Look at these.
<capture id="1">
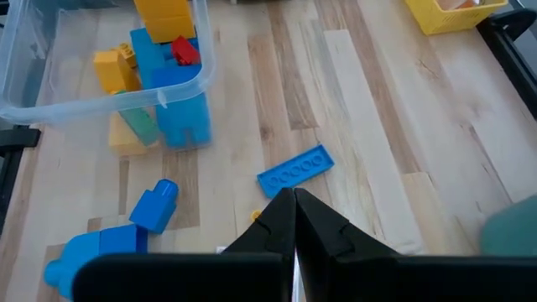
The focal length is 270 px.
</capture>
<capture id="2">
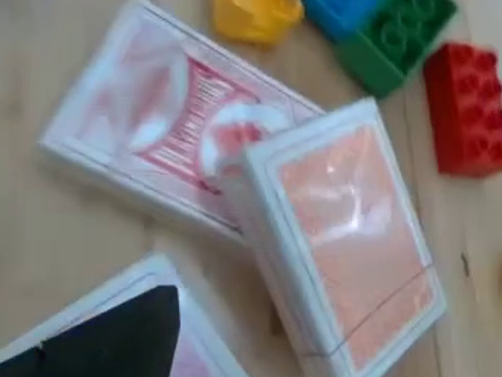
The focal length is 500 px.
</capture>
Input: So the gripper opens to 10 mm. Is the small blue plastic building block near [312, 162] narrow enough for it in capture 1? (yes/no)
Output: No
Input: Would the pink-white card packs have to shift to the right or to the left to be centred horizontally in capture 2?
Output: Left
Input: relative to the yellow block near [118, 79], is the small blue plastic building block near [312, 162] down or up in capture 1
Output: Down
